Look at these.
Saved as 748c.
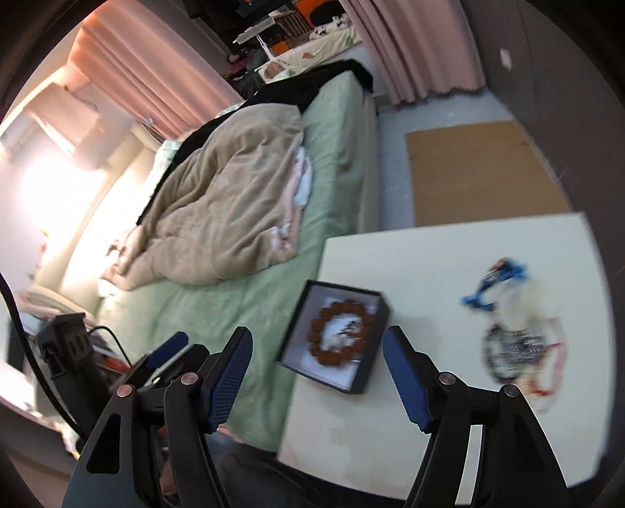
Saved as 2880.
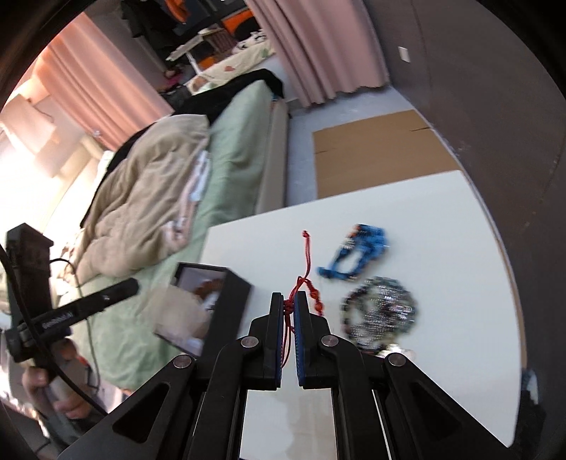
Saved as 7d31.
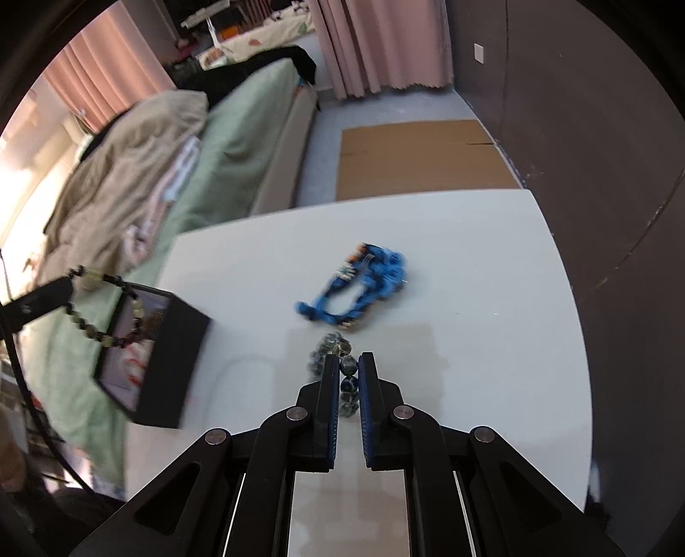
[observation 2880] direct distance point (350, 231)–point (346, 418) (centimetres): 24.8
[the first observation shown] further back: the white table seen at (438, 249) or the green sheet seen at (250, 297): green sheet
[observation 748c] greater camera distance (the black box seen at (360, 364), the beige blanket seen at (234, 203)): beige blanket
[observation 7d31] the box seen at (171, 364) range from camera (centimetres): 18.8
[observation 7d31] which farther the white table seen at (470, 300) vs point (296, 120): point (296, 120)
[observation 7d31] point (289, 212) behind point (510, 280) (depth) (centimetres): 9.5
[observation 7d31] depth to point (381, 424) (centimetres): 7.7
